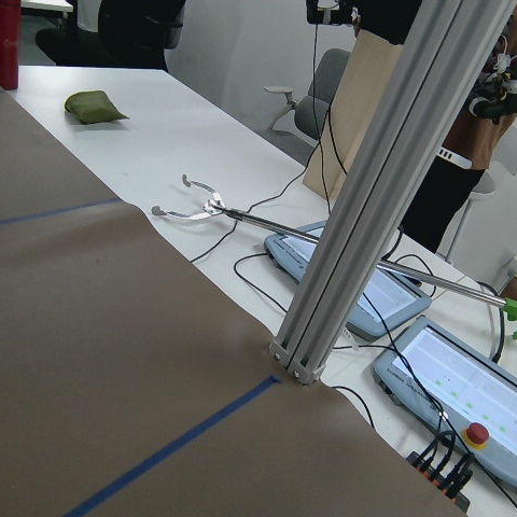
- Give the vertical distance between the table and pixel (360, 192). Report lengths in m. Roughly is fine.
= 0.25
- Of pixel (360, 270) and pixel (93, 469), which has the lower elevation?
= pixel (93, 469)
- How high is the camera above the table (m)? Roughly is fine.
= 0.44
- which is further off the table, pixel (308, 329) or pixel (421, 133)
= pixel (421, 133)
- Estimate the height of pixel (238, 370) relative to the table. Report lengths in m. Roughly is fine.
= 0.00
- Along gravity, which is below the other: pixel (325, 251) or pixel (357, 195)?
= pixel (325, 251)
